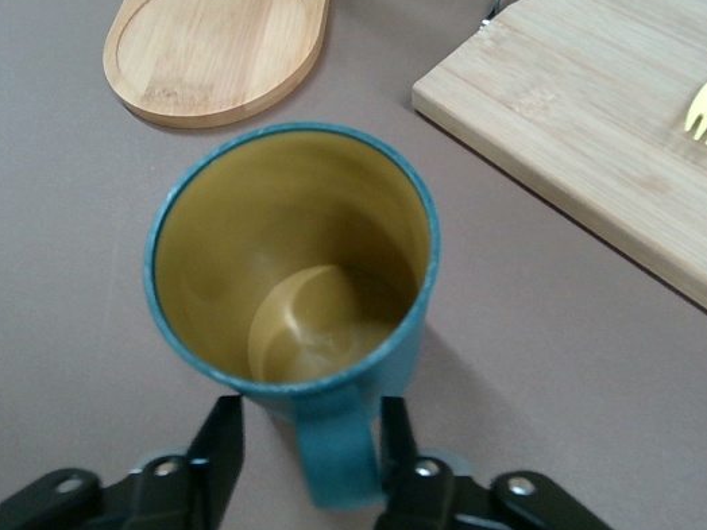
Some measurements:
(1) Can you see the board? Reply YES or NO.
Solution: YES
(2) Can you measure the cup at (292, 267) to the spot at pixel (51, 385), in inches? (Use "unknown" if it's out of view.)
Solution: about 5 inches
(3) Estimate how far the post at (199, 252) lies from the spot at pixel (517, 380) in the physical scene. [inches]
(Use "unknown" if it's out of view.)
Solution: unknown
